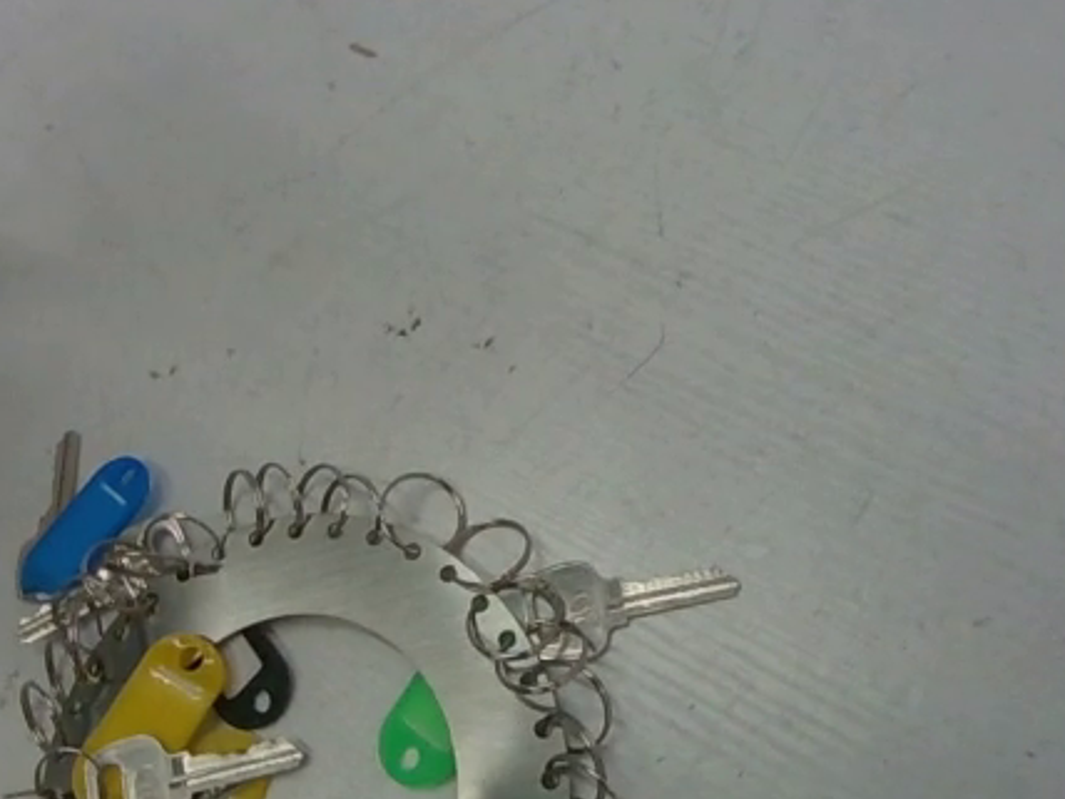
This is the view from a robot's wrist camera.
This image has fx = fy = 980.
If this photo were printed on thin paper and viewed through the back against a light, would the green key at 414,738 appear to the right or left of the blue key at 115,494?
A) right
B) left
B
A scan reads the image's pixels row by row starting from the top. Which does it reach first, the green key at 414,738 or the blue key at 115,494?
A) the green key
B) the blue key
B
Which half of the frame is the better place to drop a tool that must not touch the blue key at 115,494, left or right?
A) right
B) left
A
